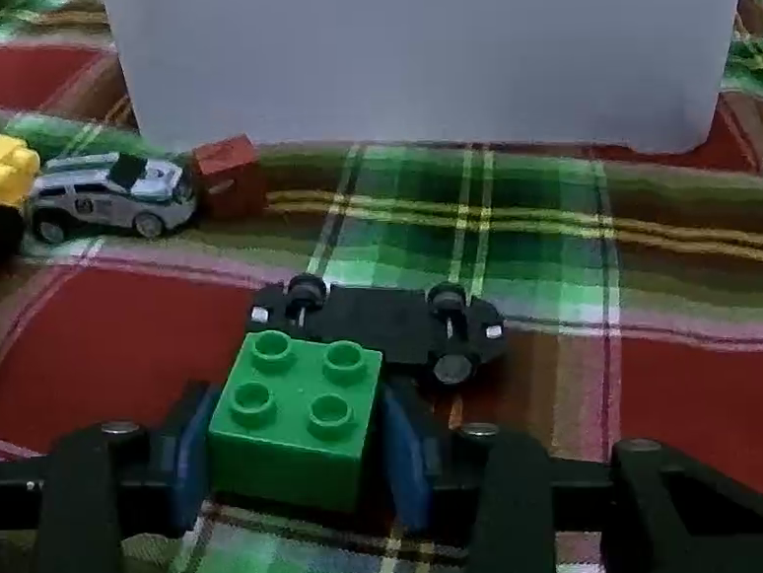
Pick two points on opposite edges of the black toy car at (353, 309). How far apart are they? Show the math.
Actual size ~ 6.3 cm
Opposite edges: (273, 284), (500, 357)
Size in the image = sqrt((500 - 273)**2 + (357 - 284)**2) = 238 px
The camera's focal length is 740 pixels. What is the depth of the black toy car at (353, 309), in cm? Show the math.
Depth = focal length * actual size / size in the image = 740 * 6.3 / 238 = 19.6 cm
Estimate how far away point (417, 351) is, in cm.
17.7
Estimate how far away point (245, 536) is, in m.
0.150
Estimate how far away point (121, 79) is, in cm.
36.0
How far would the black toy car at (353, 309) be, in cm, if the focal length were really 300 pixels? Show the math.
Depth = focal length * actual size / size in the image = 300 * 6.3 / 238 = 7.9 cm
